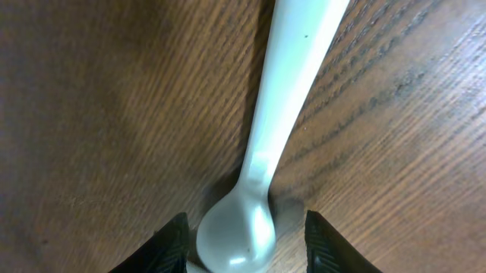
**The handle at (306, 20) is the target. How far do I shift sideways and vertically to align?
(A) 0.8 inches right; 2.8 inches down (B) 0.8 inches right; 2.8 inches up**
B

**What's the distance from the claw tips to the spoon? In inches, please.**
0.5 inches

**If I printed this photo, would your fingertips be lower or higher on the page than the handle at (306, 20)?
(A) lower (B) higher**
A

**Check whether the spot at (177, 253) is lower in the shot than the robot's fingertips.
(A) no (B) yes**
B

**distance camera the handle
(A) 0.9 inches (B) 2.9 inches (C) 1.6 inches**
B

